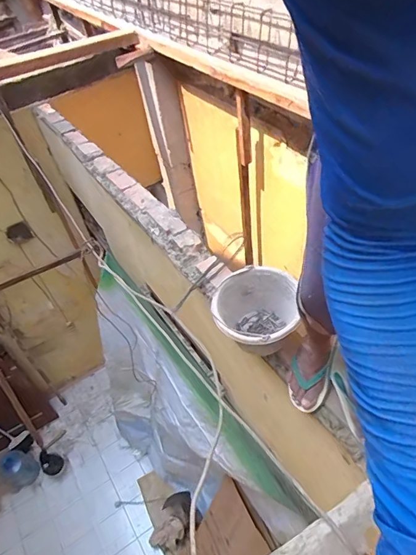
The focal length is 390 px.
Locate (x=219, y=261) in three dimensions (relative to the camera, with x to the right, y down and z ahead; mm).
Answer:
(41, -56, 1411)

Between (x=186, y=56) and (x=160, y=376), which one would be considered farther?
(x=160, y=376)

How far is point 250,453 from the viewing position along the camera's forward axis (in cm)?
201.8

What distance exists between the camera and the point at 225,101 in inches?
94.82

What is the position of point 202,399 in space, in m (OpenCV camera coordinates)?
(-0.035, 0.729, 2.343)

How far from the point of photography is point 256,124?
2.085 metres

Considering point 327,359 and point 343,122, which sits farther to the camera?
point 327,359

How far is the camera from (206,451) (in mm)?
2354

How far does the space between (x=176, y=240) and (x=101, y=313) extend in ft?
4.429

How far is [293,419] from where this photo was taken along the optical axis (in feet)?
3.946

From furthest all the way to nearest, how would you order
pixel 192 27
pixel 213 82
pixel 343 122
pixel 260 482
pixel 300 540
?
pixel 213 82, pixel 192 27, pixel 260 482, pixel 300 540, pixel 343 122

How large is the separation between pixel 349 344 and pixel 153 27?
2.756 metres

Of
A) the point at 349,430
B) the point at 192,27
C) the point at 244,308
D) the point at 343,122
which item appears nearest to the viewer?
the point at 343,122

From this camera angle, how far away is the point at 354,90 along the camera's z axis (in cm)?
18.2

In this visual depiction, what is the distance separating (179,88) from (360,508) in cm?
248.2

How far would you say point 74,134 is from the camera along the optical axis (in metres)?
2.304

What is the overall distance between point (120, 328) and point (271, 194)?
131.8 cm

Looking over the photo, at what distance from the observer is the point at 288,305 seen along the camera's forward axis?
1.193 m

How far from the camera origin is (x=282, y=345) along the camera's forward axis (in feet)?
3.698

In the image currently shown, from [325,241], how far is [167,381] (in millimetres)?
2369

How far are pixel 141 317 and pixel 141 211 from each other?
3.659ft

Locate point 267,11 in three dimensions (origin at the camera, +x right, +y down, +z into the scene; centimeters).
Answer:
(24.9, -111.3, 165.0)

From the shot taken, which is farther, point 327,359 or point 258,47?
point 258,47
